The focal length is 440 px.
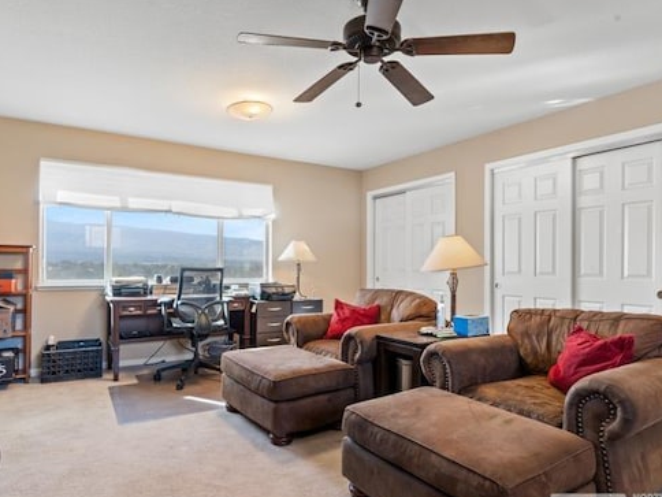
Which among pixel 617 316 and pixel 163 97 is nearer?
pixel 617 316

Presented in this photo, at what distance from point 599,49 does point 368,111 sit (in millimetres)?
1755

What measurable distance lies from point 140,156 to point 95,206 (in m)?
0.70

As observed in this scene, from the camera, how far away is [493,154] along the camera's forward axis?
4.44 m

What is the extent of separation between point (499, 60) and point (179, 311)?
3.29m

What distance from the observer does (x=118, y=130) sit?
177 inches

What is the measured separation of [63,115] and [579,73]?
422cm

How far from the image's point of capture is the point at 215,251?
17.2 feet

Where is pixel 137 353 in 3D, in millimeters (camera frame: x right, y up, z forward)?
(-2042, -1113, 4631)

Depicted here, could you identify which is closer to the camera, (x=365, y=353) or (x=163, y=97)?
(x=365, y=353)

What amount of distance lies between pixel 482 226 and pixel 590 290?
1182mm

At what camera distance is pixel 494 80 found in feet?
10.6

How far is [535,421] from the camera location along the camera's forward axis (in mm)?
1893

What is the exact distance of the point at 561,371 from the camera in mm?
2196

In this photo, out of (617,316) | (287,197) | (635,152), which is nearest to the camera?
(617,316)

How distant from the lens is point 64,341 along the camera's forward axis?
4240 mm

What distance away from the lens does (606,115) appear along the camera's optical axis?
3536 mm

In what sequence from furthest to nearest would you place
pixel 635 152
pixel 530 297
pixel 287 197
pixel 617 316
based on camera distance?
1. pixel 287 197
2. pixel 530 297
3. pixel 635 152
4. pixel 617 316

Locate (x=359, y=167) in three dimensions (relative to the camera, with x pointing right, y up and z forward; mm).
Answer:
(382, 1099, 6123)

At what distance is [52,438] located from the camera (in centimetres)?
268

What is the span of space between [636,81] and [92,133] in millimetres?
4757

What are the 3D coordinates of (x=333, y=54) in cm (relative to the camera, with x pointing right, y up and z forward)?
(1, 123, 285)

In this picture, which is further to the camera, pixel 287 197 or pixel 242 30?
pixel 287 197
